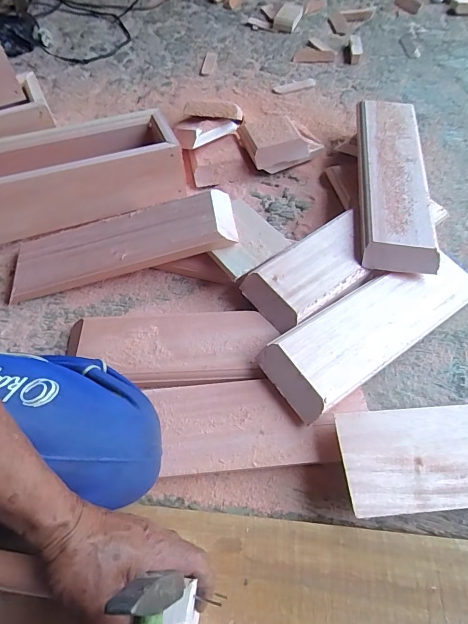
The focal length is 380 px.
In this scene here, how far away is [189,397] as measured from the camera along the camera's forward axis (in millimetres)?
508

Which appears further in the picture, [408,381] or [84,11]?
[84,11]

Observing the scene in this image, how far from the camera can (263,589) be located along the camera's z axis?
0.394 meters

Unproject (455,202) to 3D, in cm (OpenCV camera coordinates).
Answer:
(42.0, -20.8, 72.6)

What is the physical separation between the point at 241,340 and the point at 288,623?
0.319 metres

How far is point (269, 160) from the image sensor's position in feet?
2.477

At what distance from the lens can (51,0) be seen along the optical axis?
4.099 feet

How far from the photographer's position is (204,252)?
60.5 cm

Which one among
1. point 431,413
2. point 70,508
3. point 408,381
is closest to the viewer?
point 70,508

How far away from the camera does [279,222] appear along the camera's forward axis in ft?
2.401

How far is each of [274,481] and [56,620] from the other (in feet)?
0.879

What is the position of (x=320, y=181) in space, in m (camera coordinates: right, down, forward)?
(0.179, -0.271, 0.796)

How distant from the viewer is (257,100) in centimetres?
93.7

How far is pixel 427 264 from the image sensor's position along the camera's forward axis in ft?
1.847

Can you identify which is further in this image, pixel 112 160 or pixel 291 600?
pixel 112 160

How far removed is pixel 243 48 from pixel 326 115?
38.6cm

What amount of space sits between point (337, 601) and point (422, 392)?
279 mm

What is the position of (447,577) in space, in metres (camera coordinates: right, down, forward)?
(0.219, 0.273, 0.393)

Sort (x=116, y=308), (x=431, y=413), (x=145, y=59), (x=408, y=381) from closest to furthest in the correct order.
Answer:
1. (x=431, y=413)
2. (x=408, y=381)
3. (x=116, y=308)
4. (x=145, y=59)

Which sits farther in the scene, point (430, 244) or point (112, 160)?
point (112, 160)

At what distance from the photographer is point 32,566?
31.8 cm

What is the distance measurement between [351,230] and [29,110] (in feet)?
2.188

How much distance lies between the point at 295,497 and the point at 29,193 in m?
0.629
